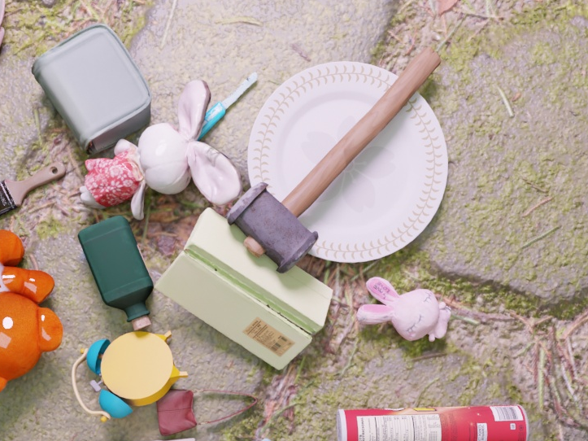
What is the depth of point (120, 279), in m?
0.85
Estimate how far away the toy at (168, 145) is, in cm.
87.0
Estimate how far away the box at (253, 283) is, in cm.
86.5
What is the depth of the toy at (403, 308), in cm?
88.8
